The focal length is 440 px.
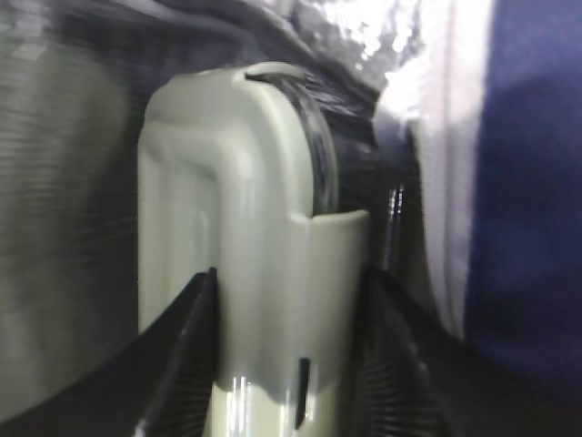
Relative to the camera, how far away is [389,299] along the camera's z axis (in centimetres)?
9.6

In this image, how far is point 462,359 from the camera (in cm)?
7.6

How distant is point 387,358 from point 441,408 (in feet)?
0.094

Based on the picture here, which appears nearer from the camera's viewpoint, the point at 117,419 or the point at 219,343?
the point at 117,419

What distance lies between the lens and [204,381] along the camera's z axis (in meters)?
0.095

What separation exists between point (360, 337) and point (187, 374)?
0.143 ft

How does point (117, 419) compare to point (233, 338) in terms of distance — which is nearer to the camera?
point (117, 419)

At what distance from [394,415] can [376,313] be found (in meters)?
0.020

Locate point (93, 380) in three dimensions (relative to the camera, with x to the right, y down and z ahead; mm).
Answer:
(-31, 28, 70)

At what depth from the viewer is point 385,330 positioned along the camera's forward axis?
9.2 cm

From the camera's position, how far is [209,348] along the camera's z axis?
0.100 metres

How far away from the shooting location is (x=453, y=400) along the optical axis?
0.064 meters

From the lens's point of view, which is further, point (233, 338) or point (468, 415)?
point (233, 338)

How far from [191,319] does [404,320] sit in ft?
0.139

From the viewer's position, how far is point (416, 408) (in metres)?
0.072

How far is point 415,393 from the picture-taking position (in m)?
0.073

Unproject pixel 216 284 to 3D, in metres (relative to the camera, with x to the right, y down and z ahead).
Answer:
(-0.018, 0.020, 0.107)
